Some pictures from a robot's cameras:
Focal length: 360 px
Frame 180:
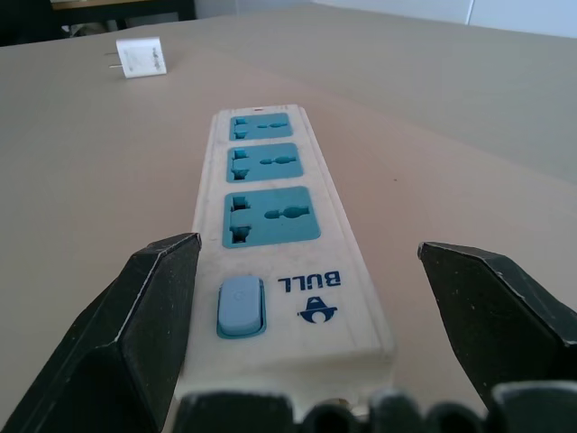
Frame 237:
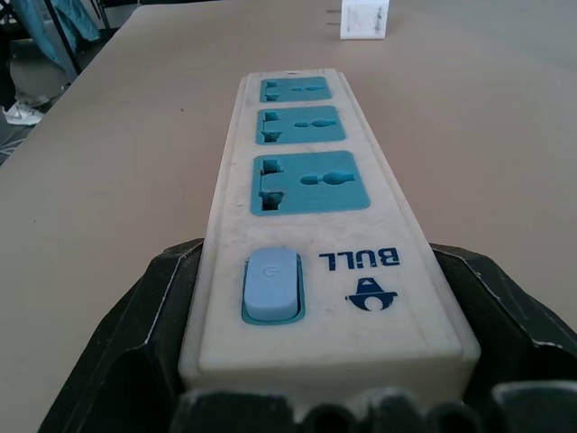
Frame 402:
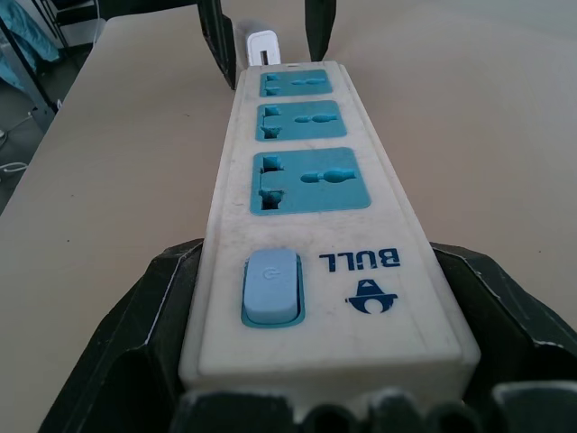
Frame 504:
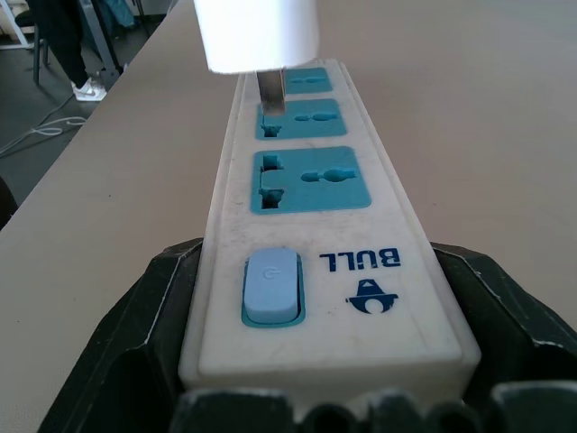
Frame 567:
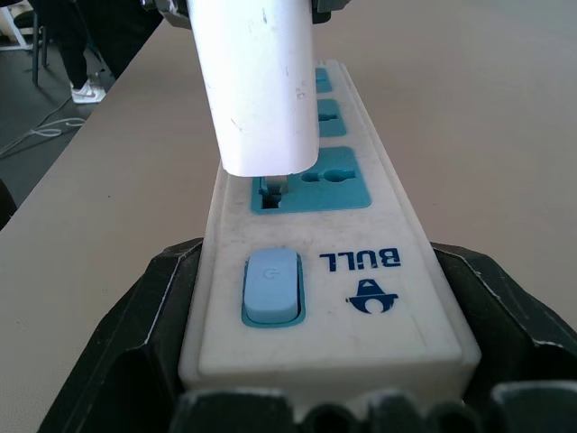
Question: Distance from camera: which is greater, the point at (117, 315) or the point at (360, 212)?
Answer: The point at (360, 212).

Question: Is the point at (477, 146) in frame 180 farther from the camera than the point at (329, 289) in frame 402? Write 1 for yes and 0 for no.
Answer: 1

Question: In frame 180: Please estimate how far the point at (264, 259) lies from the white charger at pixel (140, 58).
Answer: 0.376 metres.

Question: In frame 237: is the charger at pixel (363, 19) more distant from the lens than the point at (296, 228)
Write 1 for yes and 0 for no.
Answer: 1

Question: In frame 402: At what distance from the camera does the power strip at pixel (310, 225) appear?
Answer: 0.088 metres.

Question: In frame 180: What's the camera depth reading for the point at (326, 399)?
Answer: 0.089 metres.

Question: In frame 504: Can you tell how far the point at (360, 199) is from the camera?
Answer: 0.096 metres.

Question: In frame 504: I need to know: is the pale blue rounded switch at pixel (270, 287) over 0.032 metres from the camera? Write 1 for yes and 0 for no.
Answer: 1

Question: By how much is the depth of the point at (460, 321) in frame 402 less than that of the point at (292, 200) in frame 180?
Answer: 0.071 metres.

